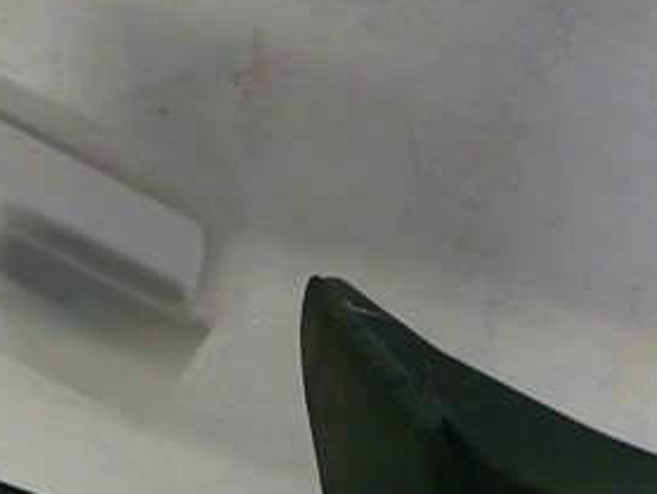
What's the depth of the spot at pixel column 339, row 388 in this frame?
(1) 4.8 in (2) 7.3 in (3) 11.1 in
(1) 4.8 in

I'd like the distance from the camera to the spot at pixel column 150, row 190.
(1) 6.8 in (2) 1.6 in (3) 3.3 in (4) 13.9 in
(1) 6.8 in

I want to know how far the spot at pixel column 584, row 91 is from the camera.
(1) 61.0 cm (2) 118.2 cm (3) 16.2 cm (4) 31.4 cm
(3) 16.2 cm

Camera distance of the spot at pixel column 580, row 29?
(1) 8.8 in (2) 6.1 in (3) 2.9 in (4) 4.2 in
(2) 6.1 in

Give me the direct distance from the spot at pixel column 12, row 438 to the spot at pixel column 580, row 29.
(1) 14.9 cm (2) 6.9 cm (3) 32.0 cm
(1) 14.9 cm

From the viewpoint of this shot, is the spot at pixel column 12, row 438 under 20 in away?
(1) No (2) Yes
(2) Yes

